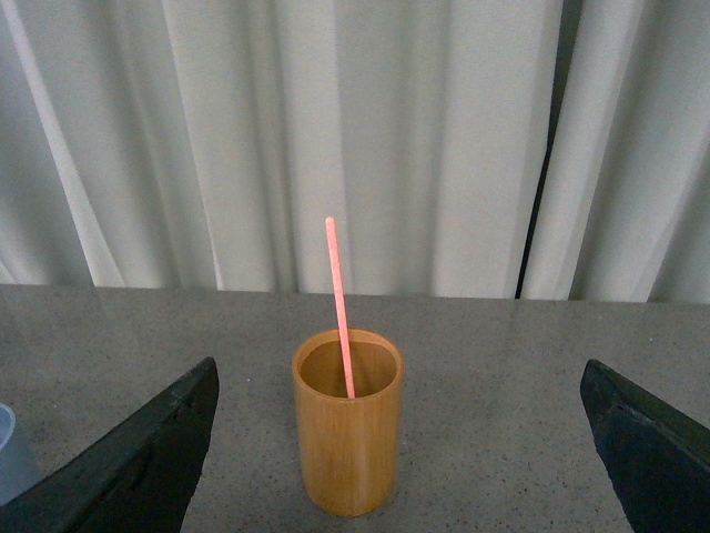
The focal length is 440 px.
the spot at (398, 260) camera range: 0.641 meters
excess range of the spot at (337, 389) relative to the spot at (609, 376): 0.283 meters
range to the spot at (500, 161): 0.534 meters
